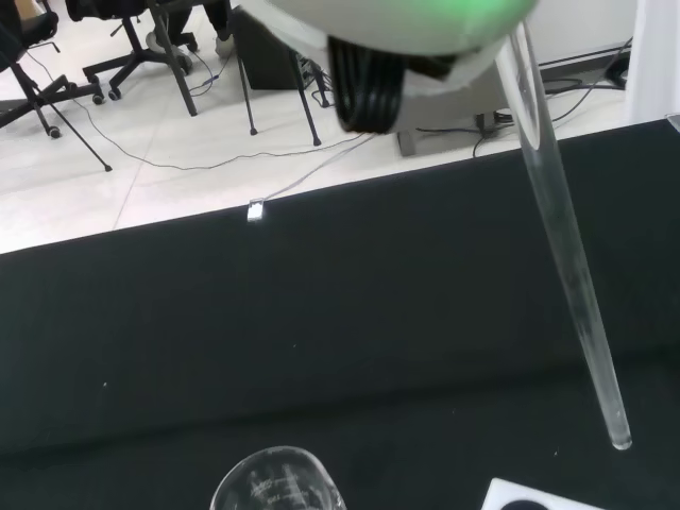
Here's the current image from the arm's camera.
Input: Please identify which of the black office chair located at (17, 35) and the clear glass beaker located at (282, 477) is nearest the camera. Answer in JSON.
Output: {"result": "clear glass beaker"}
